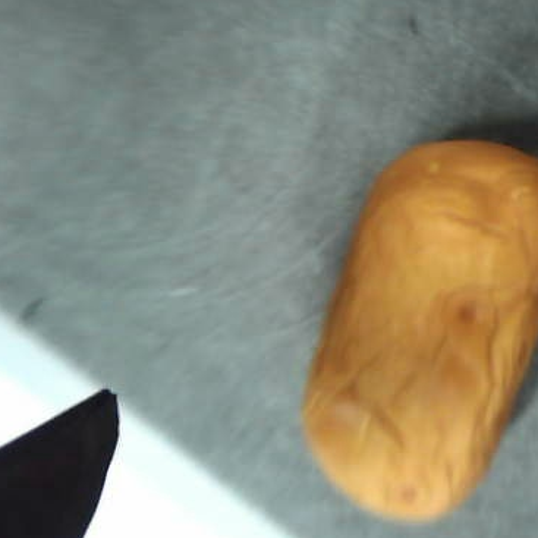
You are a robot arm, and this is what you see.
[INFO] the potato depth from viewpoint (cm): 13
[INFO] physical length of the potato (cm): 9
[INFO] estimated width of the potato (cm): 4
